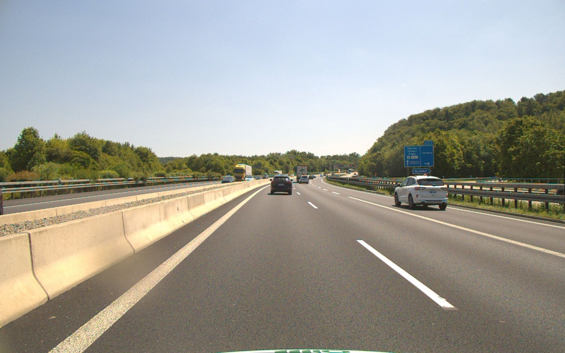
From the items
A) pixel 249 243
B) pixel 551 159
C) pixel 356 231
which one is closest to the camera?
pixel 249 243

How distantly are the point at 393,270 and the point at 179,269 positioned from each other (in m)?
3.51

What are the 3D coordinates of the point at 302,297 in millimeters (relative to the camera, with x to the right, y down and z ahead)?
(196, 1539, 6194)

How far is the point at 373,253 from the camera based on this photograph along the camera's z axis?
9715 mm

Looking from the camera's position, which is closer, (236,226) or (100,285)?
(100,285)

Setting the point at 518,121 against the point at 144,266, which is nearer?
the point at 144,266

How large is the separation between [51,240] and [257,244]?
510 cm

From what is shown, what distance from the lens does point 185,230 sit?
44.1 ft

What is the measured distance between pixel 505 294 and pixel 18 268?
238 inches

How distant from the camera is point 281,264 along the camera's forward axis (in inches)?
335

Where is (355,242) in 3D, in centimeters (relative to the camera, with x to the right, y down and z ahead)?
(161, 154, 1114)

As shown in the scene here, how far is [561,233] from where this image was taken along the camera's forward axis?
13.8 meters

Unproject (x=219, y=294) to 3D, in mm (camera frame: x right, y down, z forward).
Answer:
(-876, 1511, 6208)

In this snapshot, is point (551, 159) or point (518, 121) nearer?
point (551, 159)

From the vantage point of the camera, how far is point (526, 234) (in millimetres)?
13541

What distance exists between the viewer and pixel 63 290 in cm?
604

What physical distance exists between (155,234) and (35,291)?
558 centimetres

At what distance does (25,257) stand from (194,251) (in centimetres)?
442

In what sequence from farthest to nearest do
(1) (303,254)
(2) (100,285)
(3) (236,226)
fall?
(3) (236,226), (1) (303,254), (2) (100,285)

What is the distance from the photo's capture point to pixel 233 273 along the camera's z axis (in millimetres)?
7563

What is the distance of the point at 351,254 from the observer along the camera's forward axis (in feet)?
31.1

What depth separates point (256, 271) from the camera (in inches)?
303

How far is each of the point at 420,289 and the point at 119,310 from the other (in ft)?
12.9
